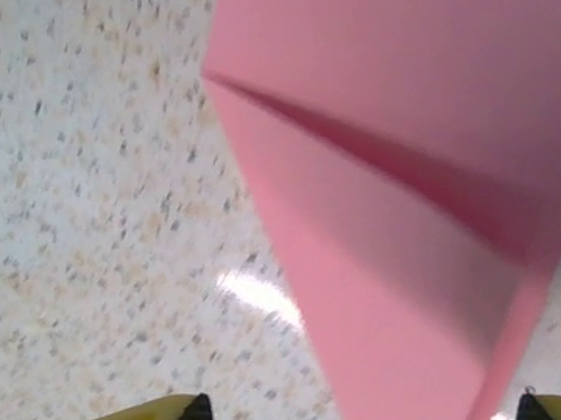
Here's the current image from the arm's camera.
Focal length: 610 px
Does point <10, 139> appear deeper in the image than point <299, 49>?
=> Yes
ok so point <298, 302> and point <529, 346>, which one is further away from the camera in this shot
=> Point <298, 302>
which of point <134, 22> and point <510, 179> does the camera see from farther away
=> Point <134, 22>
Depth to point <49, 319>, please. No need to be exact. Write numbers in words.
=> Two hundred nine millimetres
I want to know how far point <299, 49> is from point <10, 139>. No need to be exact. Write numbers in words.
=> One hundred seven millimetres
